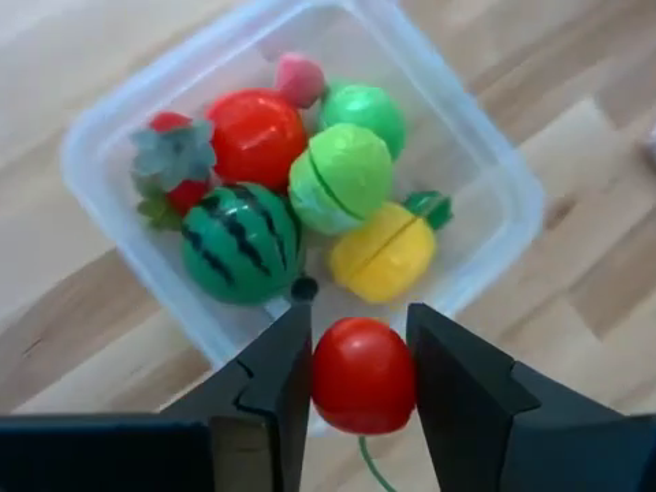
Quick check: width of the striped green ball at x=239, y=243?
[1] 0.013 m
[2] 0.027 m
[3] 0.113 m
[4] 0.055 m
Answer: [4] 0.055 m
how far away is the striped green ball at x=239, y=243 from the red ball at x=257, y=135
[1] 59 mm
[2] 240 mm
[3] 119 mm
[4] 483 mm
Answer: [1] 59 mm
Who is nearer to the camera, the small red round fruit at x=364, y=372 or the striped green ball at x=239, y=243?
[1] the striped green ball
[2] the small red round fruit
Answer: [2] the small red round fruit
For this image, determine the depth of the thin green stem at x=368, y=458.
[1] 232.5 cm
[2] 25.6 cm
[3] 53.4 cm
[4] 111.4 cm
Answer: [2] 25.6 cm
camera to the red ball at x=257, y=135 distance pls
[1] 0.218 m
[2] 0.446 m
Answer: [1] 0.218 m
